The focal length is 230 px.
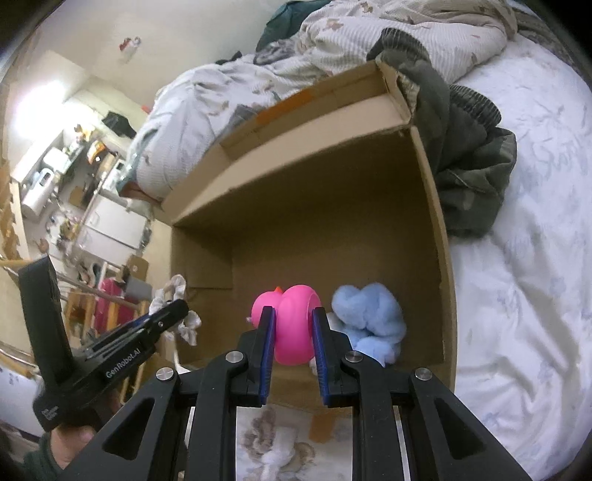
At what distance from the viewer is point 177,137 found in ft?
1.537

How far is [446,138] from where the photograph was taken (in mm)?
162

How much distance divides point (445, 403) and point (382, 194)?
0.209m

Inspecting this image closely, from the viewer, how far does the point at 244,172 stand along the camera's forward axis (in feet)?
0.716

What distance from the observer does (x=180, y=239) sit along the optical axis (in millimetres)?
270

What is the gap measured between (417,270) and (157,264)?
7.001ft

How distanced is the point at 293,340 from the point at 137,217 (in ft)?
9.920

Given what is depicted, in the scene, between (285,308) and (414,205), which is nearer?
(285,308)

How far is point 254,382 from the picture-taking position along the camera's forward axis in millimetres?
70

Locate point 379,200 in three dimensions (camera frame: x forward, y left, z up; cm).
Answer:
(22.4, -9.0, 6.0)

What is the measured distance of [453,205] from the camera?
0.557 feet

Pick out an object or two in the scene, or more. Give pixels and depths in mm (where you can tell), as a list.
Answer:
- pink rubber duck [293,326]: 119 mm
- white quilted bed cover [518,259]

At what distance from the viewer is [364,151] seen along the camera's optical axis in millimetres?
144

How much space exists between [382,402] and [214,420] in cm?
4.8

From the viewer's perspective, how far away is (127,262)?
1793mm

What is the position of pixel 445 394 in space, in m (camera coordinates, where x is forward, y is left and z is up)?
(0.053, -0.050, -0.045)

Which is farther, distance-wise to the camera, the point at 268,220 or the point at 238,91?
the point at 238,91

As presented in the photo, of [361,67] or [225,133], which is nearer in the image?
[361,67]
